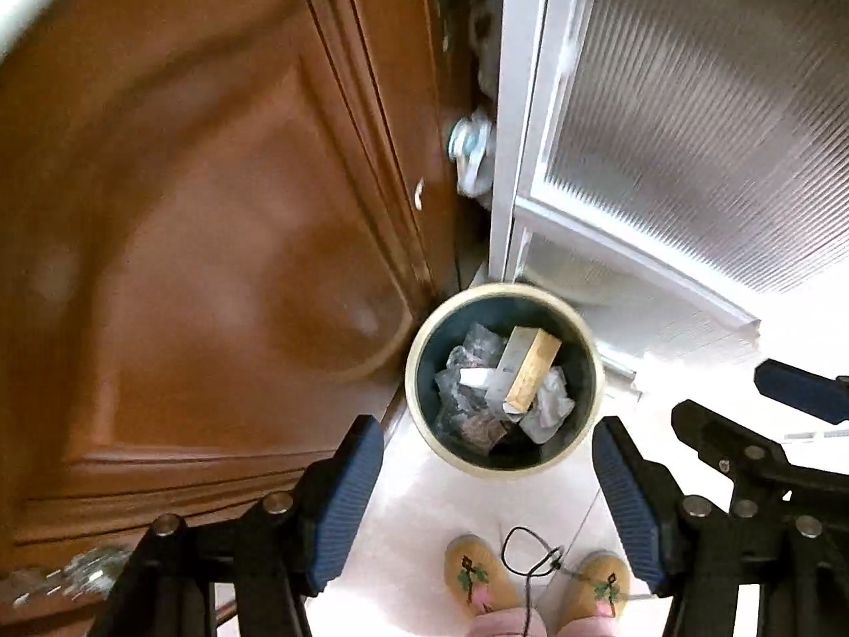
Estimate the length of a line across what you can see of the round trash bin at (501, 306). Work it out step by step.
Actual size: about 23.5 cm
Edge pixels: (412, 417), (593, 342)
Size in pixels = sqrt((593 - 412)^2 + (417 - 342)^2) = 196 px
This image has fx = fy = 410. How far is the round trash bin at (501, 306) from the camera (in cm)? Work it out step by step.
Distance = focal length * actual size / size in pixels = 410 * 23.5 / 196 = 49.2 cm
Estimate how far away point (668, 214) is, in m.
0.273
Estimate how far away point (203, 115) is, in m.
0.094
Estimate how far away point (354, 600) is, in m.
0.583
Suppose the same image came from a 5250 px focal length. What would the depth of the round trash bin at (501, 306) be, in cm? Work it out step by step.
Distance = focal length * actual size / size in pixels = 5250 * 23.5 / 196 = 629.5 cm
